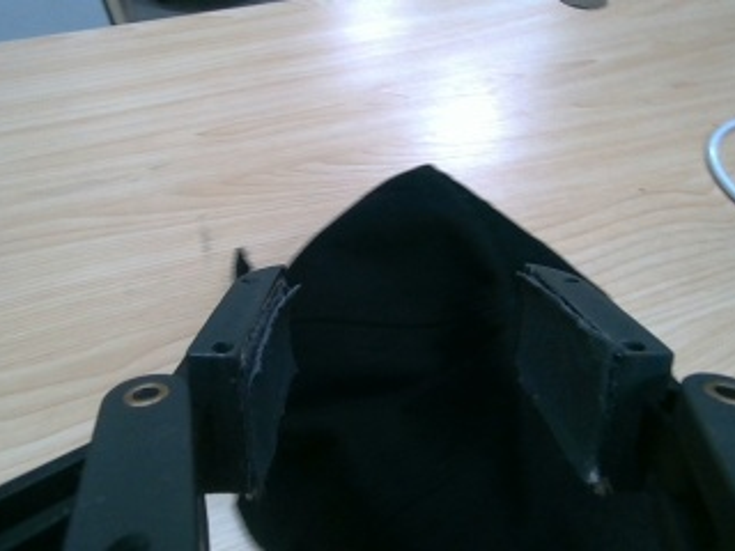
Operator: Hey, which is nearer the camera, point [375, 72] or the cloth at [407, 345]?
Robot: the cloth at [407, 345]
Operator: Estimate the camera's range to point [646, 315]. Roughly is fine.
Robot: 261 mm
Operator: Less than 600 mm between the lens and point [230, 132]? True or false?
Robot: true
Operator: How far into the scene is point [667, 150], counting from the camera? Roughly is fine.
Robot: 346 mm
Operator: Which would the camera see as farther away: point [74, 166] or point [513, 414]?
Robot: point [74, 166]
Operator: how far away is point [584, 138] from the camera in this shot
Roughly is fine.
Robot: 350 mm
